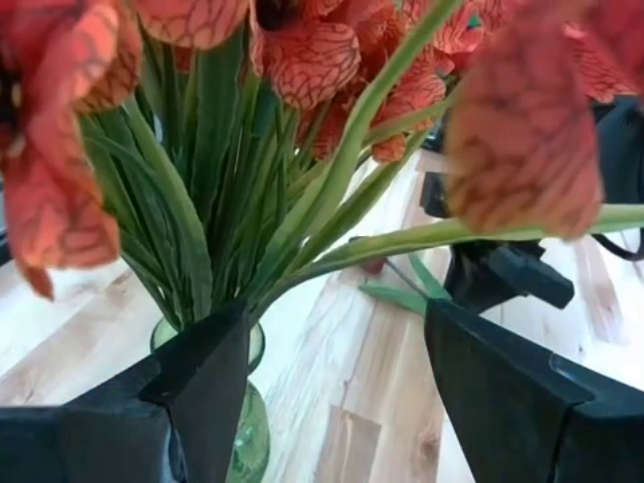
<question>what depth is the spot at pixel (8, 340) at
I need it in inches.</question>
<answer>12.6 in.</answer>
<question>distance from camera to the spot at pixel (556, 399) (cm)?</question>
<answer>6.2 cm.</answer>
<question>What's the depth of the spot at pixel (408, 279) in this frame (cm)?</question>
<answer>46.8 cm.</answer>
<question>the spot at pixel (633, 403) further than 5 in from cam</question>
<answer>No.</answer>
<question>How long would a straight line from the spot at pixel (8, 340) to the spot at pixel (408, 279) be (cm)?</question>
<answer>36.7 cm.</answer>
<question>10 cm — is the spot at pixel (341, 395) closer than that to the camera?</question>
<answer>No.</answer>
